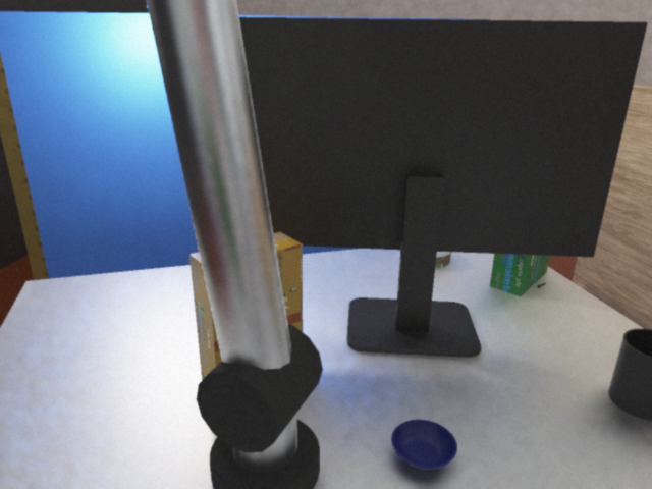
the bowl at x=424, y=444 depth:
26 in
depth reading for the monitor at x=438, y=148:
31 in
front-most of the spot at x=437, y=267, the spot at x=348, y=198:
the spot at x=348, y=198
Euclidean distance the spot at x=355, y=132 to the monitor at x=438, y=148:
5 in
